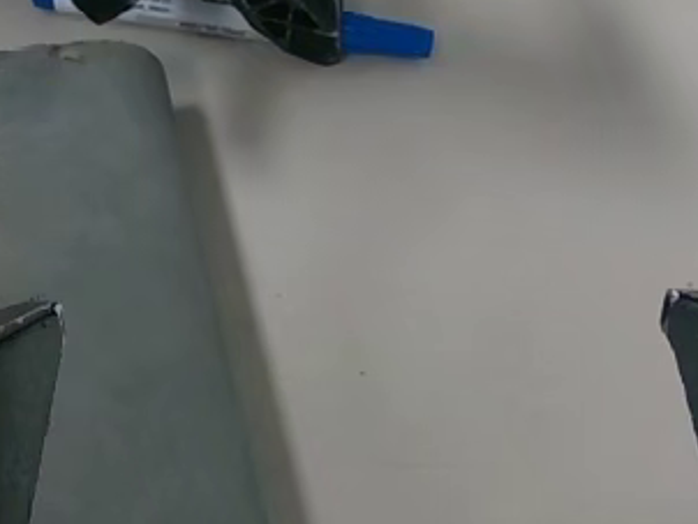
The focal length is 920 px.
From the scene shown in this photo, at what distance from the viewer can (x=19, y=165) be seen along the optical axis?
22.8 cm

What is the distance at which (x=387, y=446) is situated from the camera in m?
0.22

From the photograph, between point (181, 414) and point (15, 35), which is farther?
point (15, 35)

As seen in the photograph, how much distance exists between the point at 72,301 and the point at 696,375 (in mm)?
152

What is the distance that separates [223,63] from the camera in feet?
0.91

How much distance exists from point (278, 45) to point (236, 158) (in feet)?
0.13

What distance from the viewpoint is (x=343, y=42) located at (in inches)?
10.99

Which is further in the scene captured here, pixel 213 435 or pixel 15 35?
pixel 15 35

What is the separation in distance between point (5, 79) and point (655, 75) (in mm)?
209

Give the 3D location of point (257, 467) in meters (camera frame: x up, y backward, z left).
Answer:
(-0.048, -0.214, 0.022)

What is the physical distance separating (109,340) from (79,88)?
0.08m

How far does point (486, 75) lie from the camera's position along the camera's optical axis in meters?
0.30

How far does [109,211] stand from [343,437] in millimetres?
81

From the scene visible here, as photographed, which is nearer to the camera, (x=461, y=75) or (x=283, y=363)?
(x=283, y=363)

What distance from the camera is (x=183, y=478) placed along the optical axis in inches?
7.70

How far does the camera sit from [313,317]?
0.24m

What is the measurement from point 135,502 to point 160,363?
1.30 inches

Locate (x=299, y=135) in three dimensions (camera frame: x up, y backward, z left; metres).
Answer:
(0.038, -0.268, 0.015)

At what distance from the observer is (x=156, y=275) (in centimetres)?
22.0

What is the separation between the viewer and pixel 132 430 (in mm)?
198

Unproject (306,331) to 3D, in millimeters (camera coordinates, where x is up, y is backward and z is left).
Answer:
(-18, -235, 11)
